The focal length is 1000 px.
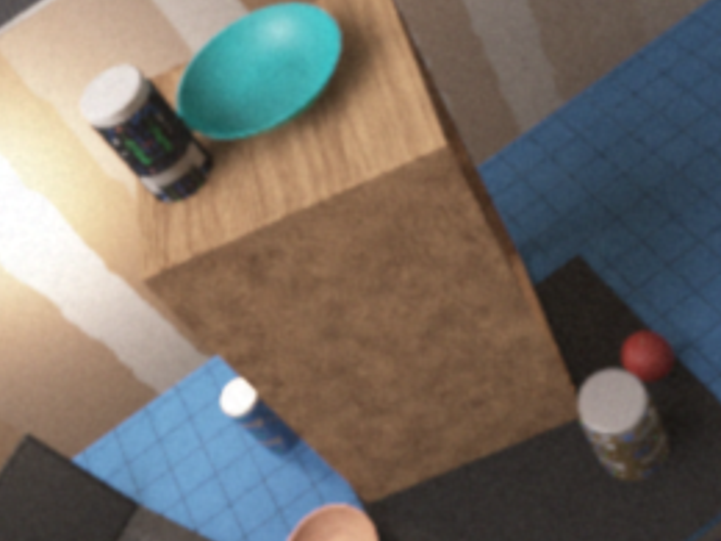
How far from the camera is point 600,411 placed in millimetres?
1094

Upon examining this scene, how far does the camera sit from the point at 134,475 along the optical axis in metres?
1.470

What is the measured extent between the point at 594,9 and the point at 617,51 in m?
0.114

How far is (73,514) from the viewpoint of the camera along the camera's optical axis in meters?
1.361

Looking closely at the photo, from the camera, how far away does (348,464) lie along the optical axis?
3.983 feet

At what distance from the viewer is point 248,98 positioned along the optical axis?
3.203 feet

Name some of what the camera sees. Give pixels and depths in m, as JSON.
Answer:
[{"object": "bowl", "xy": [259, 73], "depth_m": 0.992}, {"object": "can", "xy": [259, 420], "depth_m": 1.308}]

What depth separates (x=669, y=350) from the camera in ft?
3.931

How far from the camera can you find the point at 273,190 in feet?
2.940

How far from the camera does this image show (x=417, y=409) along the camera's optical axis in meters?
1.153

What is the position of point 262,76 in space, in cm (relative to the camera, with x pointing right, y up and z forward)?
(-9.8, 19.4, 98.7)

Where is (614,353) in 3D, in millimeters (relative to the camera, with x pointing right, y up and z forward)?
(325, -106, 1271)
